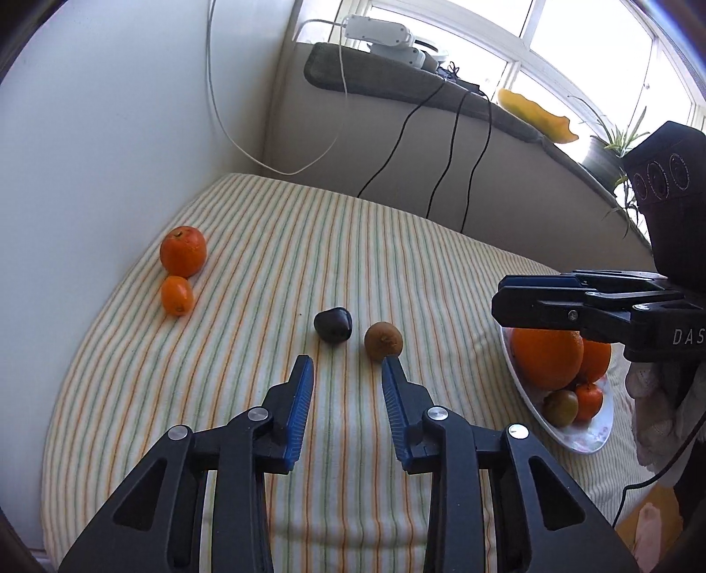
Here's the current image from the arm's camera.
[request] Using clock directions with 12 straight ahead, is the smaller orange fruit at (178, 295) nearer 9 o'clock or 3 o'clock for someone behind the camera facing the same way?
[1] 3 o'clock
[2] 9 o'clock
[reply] [2] 9 o'clock
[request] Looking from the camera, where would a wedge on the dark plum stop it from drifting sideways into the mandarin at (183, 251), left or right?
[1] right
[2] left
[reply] [2] left
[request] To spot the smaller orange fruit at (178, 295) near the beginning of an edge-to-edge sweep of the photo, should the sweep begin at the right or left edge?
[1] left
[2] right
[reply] [1] left
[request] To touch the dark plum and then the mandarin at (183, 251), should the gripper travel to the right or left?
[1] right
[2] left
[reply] [2] left
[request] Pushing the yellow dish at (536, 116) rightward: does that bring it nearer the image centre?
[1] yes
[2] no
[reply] [2] no
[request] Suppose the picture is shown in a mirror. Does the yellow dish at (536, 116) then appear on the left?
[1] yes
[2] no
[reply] [1] yes
